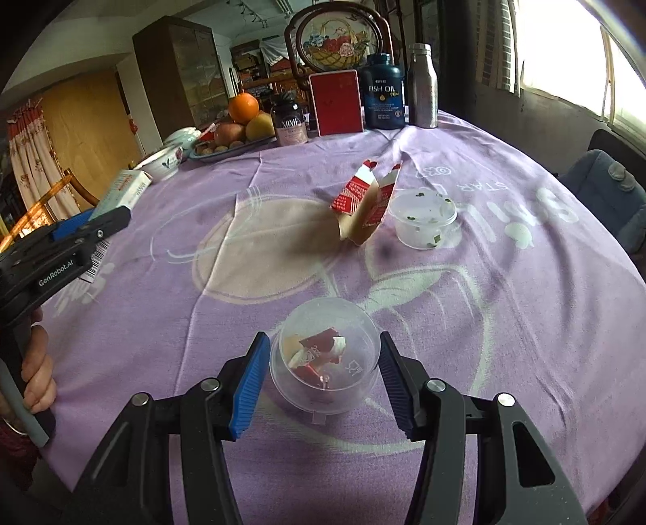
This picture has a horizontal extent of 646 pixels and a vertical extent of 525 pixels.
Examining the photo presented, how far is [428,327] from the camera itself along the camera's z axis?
0.141m

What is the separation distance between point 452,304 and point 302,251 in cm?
12.5

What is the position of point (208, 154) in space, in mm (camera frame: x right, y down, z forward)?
(-266, -273, 474)

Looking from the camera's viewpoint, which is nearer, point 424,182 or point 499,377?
point 499,377

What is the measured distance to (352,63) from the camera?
44.1 centimetres

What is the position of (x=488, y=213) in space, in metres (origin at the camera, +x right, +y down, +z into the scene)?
(0.168, -0.063, 0.210)

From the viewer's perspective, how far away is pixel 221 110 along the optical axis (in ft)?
7.650

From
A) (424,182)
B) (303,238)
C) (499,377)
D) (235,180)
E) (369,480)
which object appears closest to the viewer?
(369,480)

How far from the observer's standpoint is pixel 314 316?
0.391 ft

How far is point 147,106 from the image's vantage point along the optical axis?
4.890 ft

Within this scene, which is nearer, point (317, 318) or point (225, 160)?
point (317, 318)

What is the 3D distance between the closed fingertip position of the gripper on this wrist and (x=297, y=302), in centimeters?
5.0

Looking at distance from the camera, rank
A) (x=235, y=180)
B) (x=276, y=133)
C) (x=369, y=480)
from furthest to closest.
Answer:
1. (x=276, y=133)
2. (x=235, y=180)
3. (x=369, y=480)

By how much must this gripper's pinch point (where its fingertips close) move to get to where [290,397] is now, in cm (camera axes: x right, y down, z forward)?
(-1.9, 2.7, -1.3)

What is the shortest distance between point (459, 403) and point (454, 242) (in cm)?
15.6

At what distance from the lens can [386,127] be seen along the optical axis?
452 millimetres

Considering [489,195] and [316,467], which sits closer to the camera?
[316,467]

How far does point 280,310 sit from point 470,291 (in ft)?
0.438

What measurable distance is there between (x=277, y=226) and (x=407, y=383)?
19.9 centimetres

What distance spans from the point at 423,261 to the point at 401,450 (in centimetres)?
13.3

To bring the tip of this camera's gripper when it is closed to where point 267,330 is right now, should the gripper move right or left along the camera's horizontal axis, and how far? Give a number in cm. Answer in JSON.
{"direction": "left", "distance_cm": 3.9}

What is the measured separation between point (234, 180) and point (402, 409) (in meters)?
0.373

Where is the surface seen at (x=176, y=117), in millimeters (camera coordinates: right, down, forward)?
(-1375, -1455, 1653)

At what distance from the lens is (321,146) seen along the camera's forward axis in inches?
15.47

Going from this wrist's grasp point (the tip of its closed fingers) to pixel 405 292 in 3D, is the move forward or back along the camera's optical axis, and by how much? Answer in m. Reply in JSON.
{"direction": "forward", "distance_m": 0.033}

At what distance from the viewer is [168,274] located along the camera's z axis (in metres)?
0.221

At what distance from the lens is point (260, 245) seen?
0.223m
